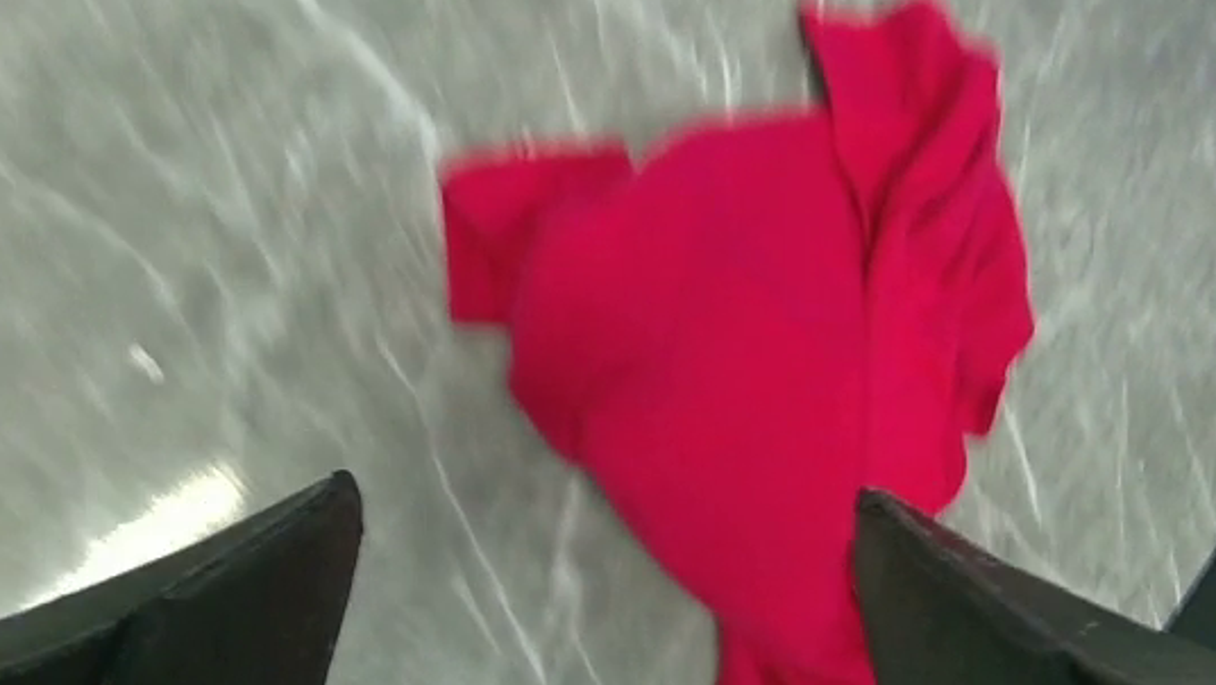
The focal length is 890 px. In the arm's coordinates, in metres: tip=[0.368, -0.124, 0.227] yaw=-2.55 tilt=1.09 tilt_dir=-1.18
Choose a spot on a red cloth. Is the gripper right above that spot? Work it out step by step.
Red cloth: at (770, 320)
Going straight down, the gripper lands at: (427, 530)
Error right in the image ≈ 0.122 m
Error up in the image ≈ 0.084 m
Image right, in the arm's axes = (cos(yaw), sin(yaw)) = (cos(-2.55), sin(-2.55)) = (-0.830, -0.558)
Image up, in the arm's axes = (-sin(yaw), cos(yaw)) = (0.558, -0.830)
Move = error right * image right + error up * image up = 0.122 * (-0.830, -0.558) + 0.084 * (0.558, -0.830) = (-0.054, -0.138) m
Goal = tip + move = (0.368, -0.124) + (-0.054, -0.138) = (0.314, -0.262) m
Length of the move = sqrt((-0.054)^2 + (-0.138)^2) = 0.148 m
Lined up (within 0.02 m)? 0.148 >= 0.02, so no
